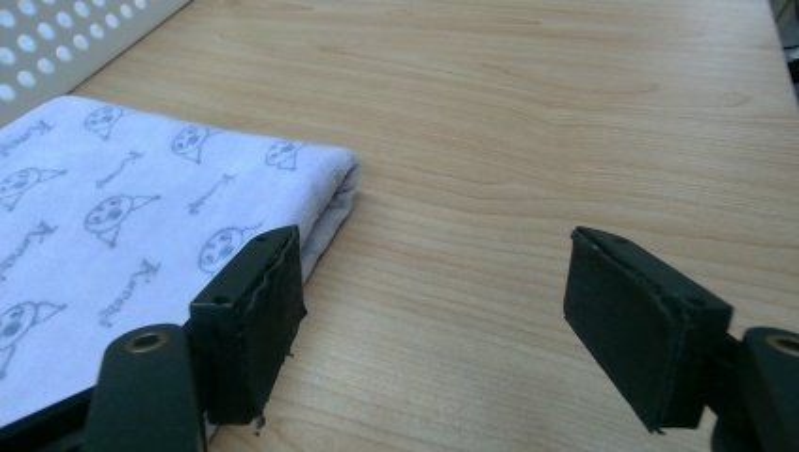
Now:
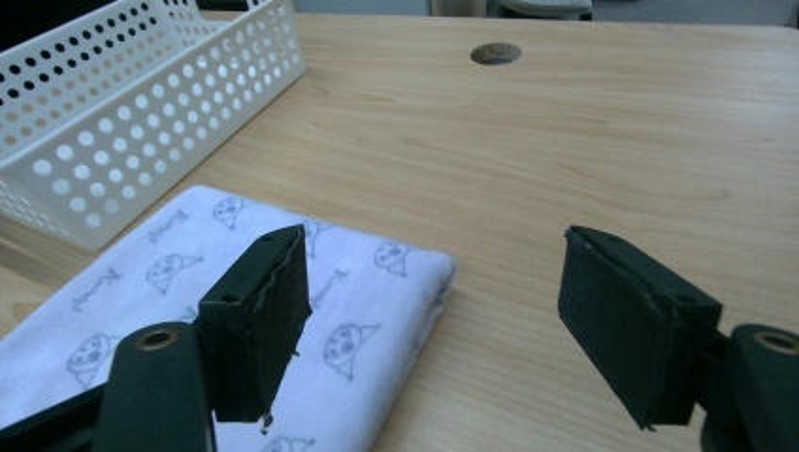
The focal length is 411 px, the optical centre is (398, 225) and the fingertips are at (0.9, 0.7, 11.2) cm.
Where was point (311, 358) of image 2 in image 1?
[183, 265]
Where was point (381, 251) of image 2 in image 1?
[273, 149]
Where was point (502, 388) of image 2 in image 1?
[408, 291]
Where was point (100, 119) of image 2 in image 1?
out of view
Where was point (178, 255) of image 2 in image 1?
[35, 169]
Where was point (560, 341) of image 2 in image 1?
[475, 240]
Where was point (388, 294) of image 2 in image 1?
[274, 191]
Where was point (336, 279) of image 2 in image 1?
[222, 183]
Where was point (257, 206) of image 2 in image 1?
[138, 114]
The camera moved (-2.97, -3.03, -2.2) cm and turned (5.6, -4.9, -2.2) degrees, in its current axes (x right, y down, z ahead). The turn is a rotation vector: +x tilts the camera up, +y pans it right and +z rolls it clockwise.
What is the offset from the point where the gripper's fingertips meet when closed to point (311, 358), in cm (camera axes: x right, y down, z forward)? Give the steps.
In image 1: (183, 265)
Lens distortion: small
Without the rotation = (183, 265) rotated by (-5.6, 4.9, 2.2) degrees = (221, 296)
Parallax in x = 221 - 311 = -90 px
Pixels from centre = 221 - 398 = -177 px
Depth = (focal length * move right - pixels from centre * move ahead) / parallax = (411 * (-2.97) - (-177) * (-2.2)) / (-90) = (-1220.67 - 389.4) / (-90) = -1610.07 / (-90) = 17.9 cm
Right of the camera = (x - centre x) * depth / focal length = (311 - 398) * 17.9 / 411 = -3.8 cm
Down from the camera = (y - centre y) * depth / focal length = (358 - 225) * 17.9 / 411 = 5.8 cm
Offset = (right, down, depth) - fingertips = (-3.8, 5.8, 17.9) - (0.9, 0.7, 11.2) = (-4.7, 5.1, 6.7) cm
Is that point where the fingertips would close? no
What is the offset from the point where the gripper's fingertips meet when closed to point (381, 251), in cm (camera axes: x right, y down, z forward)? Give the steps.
In image 1: (273, 149)
Lens distortion: small
Without the rotation = (273, 149) rotated by (-5.6, 4.9, 2.2) degrees = (314, 187)
Parallax in x = 314 - 381 = -67 px
Pixels from centre = 314 - 398 = -84 px
Depth = (focal length * move right - pixels from centre * move ahead) / parallax = (411 * (-2.97) - (-84) * (-2.2)) / (-67) = (-1220.67 - 184.8) / (-67) = -1405.47 / (-67) = 21.0 cm
Right of the camera = (x - centre x) * depth / focal length = (381 - 398) * 21.0 / 411 = -0.9 cm
Down from the camera = (y - centre y) * depth / focal length = (251 - 225) * 21.0 / 411 = 1.3 cm
Offset = (right, down, depth) - fingertips = (-0.9, 1.3, 21.0) - (0.9, 0.7, 11.2) = (-1.8, 0.6, 9.8) cm
Is that point where the fingertips would close? no
